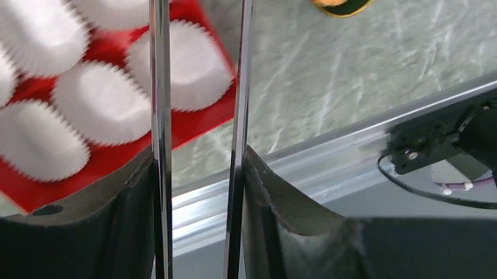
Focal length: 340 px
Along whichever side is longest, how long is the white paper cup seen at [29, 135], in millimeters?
81
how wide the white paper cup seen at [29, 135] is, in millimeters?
57
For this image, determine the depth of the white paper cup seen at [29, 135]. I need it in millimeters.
294
